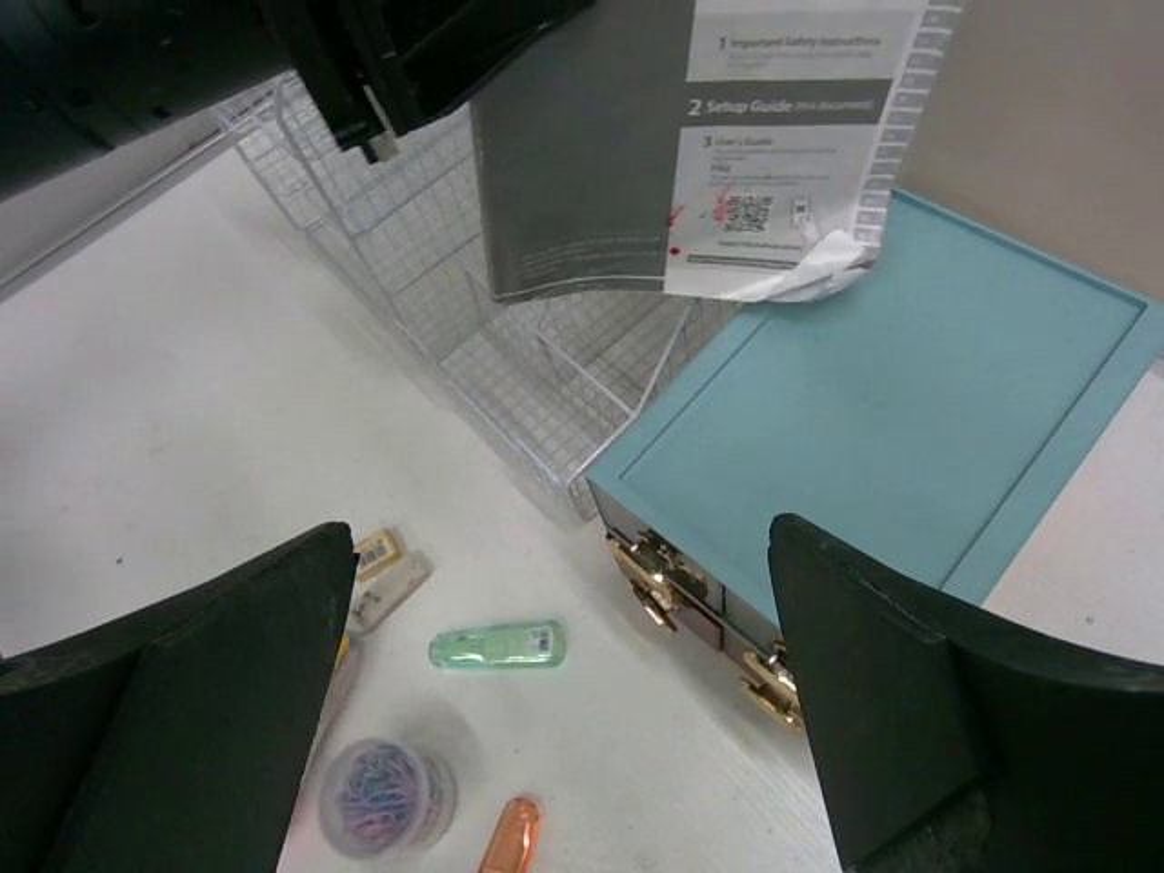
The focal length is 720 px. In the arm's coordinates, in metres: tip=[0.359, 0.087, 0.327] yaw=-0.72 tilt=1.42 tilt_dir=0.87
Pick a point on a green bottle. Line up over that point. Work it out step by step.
Green bottle: at (535, 644)
Spot straight below the gripper: (650, 749)
Gap right in the picture ≈ -0.065 m
Gap up in the picture ≈ 0.059 m
Picture right, in the arm's axes = (cos(yaw), sin(yaw)) = (cos(-0.72), sin(-0.72)) = (0.752, -0.659)
Picture up, in the arm's axes = (-sin(yaw), cos(yaw)) = (0.659, 0.752)
Move = gap right · picture right + gap up · picture up = -0.065 · (0.752, -0.659) + 0.059 · (0.659, 0.752) = (-0.010, 0.087) m
Goal = tip + move = (0.359, 0.087) + (-0.010, 0.087) = (0.349, 0.174) m
Length of the move = √((-0.010)² + 0.087²) = 0.088 m
Lined up already (within 0.02 m)? 0.088 ≥ 0.02, so no
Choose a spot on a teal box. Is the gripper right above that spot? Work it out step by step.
Teal box: at (915, 410)
Spot straight below the gripper: (650, 749)
Gap right in the picture ≈ 0.135 m
Gap up in the picture ≈ 0.116 m
Picture right, in the arm's axes = (cos(yaw), sin(yaw)) = (cos(-0.72), sin(-0.72)) = (0.752, -0.659)
Picture up, in the arm's axes = (-sin(yaw), cos(yaw)) = (0.659, 0.752)
Move = gap right · picture right + gap up · picture up = 0.135 · (0.752, -0.659) + 0.116 · (0.659, 0.752) = (0.178, -0.002) m
Goal = tip + move = (0.359, 0.087) + (0.178, -0.002) = (0.537, 0.085) m
Length of the move = √(0.178² + (-0.002)²) = 0.178 m
Lined up (within 0.02 m)? 0.178 ≥ 0.02, so no
